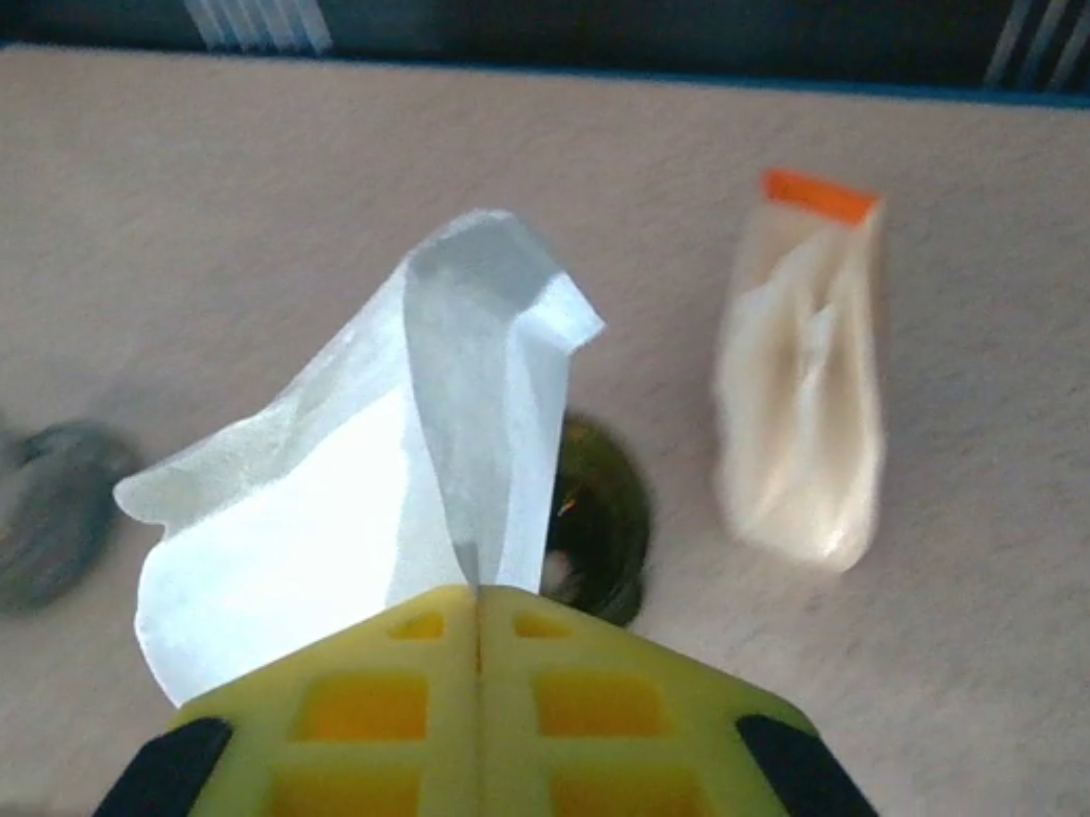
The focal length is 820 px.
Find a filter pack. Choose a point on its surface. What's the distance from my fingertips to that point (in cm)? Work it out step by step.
Where the fingertips would meet: pixel (480, 627), depth: about 9.3 cm
Filter pack: pixel (804, 381), depth: about 34.4 cm
Ahead = object depth - fingertip depth = 34.4 - 9.3 = 25.1 cm
Right of the fingertips: about 14.1 cm
Down from the fingertips: about -1.0 cm
Total distance = sqrt(ahead^2 + right^2 + down^2) = sqrt(25.1^2 + 14.1^2 + (-1.0)^2) = 28.8 cm
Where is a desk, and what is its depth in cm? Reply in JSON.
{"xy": [111, 232], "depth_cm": 62.4}
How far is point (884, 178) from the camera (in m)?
0.505
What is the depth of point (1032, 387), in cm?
41.6
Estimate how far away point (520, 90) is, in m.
0.616
